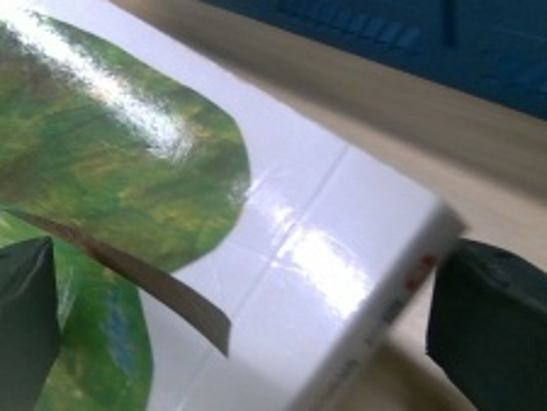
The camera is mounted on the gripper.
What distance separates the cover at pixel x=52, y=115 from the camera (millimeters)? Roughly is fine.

106

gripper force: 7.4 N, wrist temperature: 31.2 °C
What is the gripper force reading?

The gripper force is 7.4 N.

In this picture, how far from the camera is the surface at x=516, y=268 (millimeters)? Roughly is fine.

85

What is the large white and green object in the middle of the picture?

a glossy book

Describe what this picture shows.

A glossy white book with painted green leaf shapes and a brown stem on its cover sits on a light wooden surface between two dark gripper fingers, with something blue in the background.

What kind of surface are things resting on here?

a light wooden surface

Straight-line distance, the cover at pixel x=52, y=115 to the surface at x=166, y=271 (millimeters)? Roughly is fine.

44

